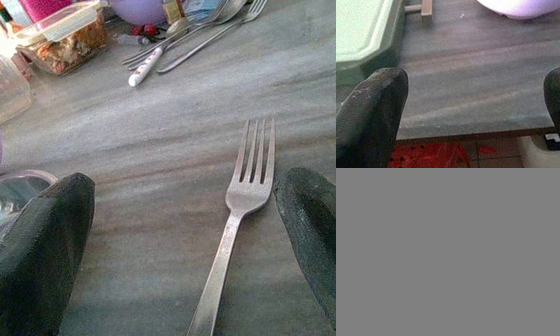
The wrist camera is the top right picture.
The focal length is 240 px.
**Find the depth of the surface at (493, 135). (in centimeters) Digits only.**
17.6

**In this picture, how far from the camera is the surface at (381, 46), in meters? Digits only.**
0.196

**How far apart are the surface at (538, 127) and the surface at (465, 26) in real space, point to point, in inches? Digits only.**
5.1

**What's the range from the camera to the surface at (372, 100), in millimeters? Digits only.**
71

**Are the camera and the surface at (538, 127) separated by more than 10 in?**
No

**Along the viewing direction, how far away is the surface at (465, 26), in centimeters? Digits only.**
24.7

